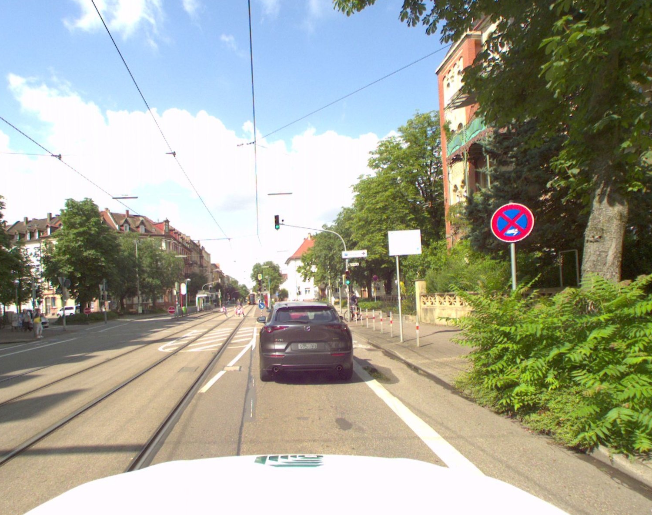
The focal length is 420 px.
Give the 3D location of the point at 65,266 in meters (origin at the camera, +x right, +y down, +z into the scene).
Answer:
(-27.33, 0.98, 41.56)

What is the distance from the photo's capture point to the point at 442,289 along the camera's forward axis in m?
18.2

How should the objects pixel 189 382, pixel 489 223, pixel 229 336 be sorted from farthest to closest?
pixel 229 336, pixel 189 382, pixel 489 223

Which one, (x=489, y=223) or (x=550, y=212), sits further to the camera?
(x=550, y=212)

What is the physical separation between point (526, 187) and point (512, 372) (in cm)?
529

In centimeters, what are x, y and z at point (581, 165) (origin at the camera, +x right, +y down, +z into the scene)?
(318, -111, 582)

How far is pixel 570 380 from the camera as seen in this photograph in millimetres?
5026

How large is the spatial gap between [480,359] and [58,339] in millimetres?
23929

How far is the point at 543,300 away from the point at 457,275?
11.5 m

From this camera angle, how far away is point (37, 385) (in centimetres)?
781

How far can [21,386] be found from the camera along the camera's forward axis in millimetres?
7582

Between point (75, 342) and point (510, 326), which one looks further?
point (75, 342)

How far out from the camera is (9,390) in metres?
7.27

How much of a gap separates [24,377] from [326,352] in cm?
701

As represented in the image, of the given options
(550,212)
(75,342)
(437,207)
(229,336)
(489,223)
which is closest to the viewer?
(489,223)

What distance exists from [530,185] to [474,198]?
6.16 ft

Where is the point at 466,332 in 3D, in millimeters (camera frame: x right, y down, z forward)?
(2254, 1226, 7066)

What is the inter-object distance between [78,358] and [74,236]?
1419 inches

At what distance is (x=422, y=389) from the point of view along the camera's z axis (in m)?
7.05

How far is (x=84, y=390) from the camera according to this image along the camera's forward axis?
23.0 feet

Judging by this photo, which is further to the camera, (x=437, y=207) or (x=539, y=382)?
(x=437, y=207)

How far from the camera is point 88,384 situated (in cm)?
766

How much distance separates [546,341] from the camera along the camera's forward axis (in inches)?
221
